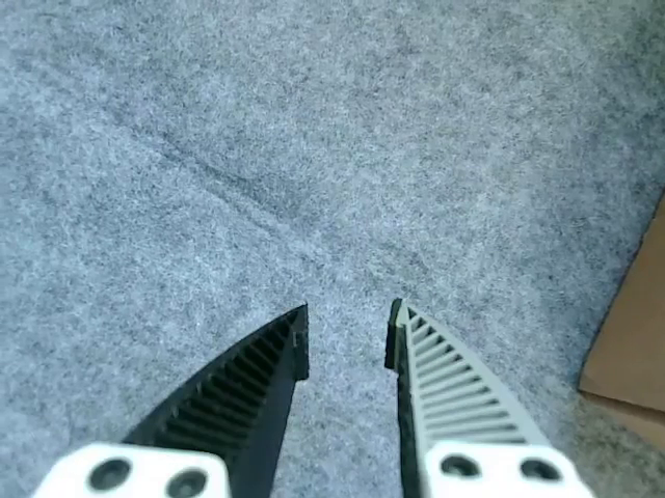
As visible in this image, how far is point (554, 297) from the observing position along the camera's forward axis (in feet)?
0.56

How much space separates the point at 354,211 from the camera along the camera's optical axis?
0.16 meters

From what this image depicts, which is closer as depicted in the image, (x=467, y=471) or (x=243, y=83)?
(x=467, y=471)

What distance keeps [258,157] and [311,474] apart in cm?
10.6

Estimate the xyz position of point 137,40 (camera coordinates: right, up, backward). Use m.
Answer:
(-0.067, 0.072, -0.163)

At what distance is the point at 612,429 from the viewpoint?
0.17 meters

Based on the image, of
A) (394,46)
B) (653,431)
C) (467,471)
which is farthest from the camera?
(394,46)

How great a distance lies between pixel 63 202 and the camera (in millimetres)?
153

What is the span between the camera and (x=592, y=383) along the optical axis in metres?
0.16

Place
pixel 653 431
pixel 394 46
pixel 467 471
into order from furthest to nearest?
pixel 394 46, pixel 653 431, pixel 467 471

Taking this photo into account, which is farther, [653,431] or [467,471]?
[653,431]

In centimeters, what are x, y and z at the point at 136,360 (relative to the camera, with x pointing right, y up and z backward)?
(-6.1, -3.5, -14.8)

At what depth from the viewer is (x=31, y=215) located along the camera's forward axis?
0.495 ft

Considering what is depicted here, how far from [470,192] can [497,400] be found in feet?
0.31

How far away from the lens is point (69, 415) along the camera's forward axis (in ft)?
0.47

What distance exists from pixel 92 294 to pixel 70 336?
0.048 ft

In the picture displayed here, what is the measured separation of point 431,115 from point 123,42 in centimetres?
11.1

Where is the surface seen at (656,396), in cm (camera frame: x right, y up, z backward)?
(9.0, -4.1, -13.0)

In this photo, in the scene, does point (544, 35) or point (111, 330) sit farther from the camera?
point (544, 35)

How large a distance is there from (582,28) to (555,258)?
0.09 meters

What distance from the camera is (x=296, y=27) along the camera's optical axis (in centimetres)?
17.1

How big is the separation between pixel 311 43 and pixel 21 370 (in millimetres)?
145

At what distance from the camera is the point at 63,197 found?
6.02 inches
